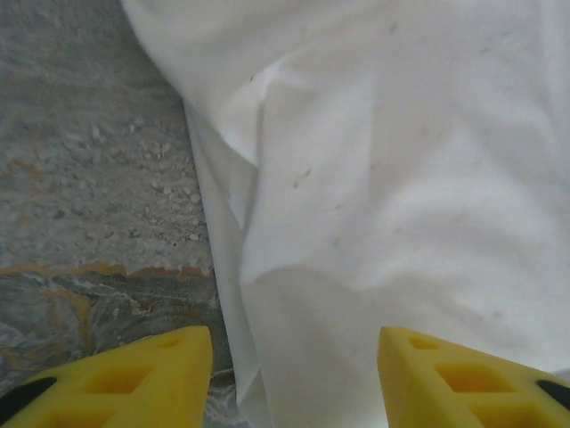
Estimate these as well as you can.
What's the z-distance of the spot at column 122, row 165 from the camera in millimeters? Return JSON.
=> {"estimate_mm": 114}
Who is nearer to the camera, the spot at column 494, row 367 or the spot at column 32, row 313? Return JSON.
=> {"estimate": "spot at column 494, row 367"}
Estimate how far from the lens the spot at column 428, row 183 is. Give it in millimeters. Return JSON.
=> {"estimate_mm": 127}
depth of the spot at column 366, row 69
Give it in millimeters. Return JSON.
=> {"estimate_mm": 124}
the spot at column 401, row 351 further from lens than the spot at column 313, row 208
Return JSON.
=> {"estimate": false}
